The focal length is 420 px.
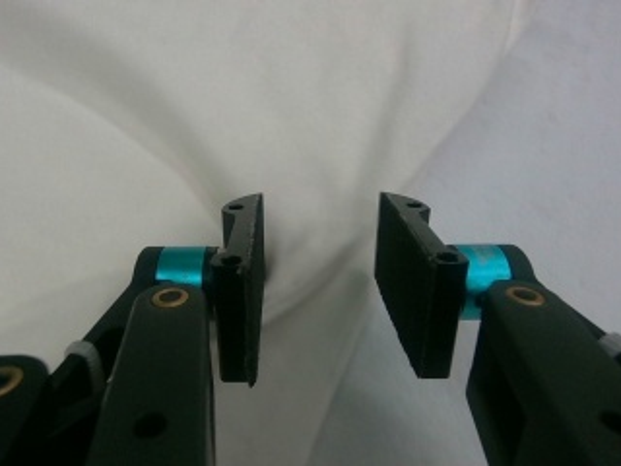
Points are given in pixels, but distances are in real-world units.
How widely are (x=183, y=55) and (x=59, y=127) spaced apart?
0.06 m

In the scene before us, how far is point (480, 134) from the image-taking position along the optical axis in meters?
0.15

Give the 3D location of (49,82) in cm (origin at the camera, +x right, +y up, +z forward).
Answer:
(-10.3, 5.9, 15.8)

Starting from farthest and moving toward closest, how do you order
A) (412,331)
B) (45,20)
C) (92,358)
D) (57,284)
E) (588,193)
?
(45,20)
(588,193)
(57,284)
(412,331)
(92,358)

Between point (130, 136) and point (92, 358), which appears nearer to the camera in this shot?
point (92, 358)

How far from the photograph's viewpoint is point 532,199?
0.454 ft

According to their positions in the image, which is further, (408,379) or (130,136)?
(130,136)

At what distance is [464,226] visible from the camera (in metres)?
0.13

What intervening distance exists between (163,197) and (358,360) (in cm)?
7.9

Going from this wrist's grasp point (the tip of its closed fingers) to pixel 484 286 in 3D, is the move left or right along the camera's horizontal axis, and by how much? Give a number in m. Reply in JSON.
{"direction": "right", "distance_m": 0.033}

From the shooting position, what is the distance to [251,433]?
0.10 m

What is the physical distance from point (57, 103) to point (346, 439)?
15.4 centimetres

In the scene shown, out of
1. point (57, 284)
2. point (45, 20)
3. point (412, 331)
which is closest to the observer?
point (412, 331)

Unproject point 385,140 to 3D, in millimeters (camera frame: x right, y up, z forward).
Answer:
(26, 33, 153)

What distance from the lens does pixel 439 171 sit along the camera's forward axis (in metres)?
0.14

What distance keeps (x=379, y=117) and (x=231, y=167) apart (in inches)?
2.29

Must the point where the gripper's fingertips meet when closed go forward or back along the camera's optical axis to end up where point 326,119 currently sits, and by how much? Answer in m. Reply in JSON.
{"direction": "forward", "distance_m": 0.045}

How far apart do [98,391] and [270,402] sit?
5.1 cm

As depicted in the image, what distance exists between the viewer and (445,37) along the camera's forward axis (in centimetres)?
17.9

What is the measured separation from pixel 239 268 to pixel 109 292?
2.18 inches

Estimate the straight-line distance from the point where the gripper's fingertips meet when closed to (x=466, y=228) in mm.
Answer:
52

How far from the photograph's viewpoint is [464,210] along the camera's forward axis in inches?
5.33

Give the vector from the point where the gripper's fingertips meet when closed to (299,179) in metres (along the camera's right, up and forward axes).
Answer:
(-0.004, 0.026, 0.029)

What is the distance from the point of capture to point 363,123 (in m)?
0.16

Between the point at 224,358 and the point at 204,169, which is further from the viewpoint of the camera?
the point at 204,169

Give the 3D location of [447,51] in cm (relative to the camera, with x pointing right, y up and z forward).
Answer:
(5.5, 7.4, 17.5)

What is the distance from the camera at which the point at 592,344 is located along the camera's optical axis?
64 mm
